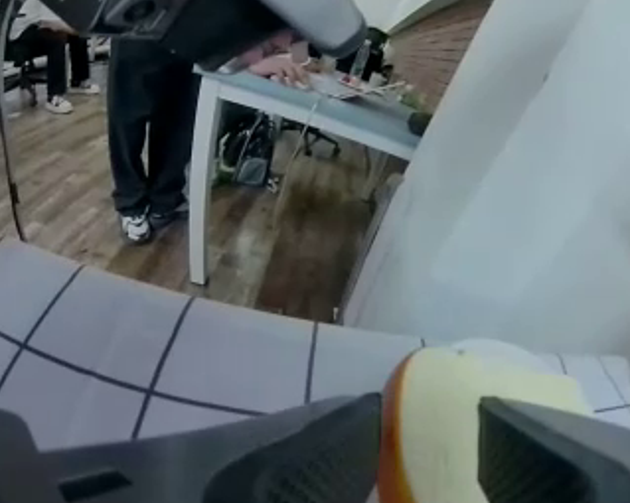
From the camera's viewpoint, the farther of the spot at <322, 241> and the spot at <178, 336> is the spot at <322, 241>.
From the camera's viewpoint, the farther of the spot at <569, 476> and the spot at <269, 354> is the spot at <269, 354>.
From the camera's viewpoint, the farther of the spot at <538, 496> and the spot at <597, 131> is the spot at <597, 131>.
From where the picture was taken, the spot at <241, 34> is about 13.8 centimetres away.
